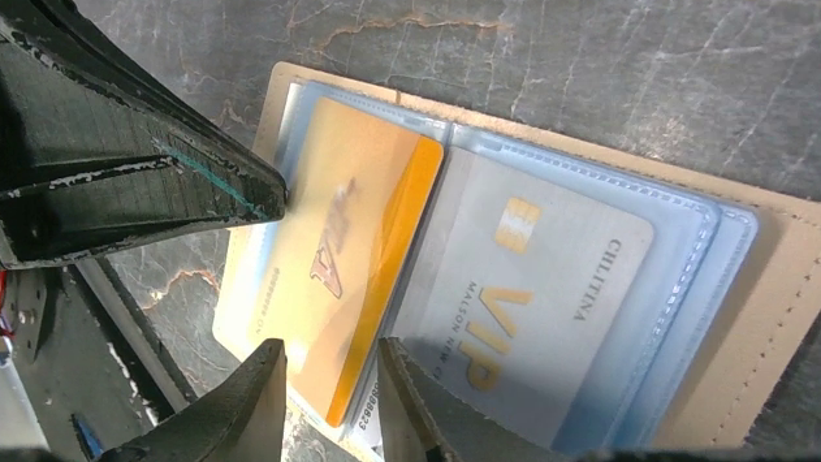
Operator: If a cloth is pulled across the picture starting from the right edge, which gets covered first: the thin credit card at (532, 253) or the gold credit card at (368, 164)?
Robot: the thin credit card
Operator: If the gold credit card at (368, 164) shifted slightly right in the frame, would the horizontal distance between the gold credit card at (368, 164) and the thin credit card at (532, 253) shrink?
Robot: yes
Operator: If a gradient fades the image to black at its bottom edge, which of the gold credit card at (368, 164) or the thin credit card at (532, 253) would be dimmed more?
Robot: the thin credit card
